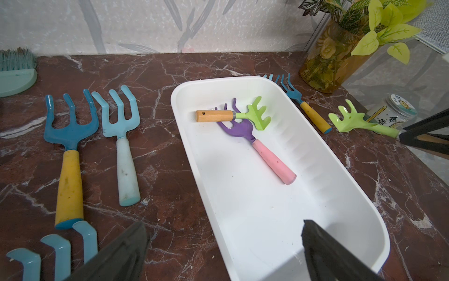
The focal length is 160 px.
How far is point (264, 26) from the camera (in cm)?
56.6
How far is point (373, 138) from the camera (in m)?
0.474
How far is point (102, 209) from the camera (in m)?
0.217
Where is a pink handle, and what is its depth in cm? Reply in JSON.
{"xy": [272, 157], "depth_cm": 30.8}
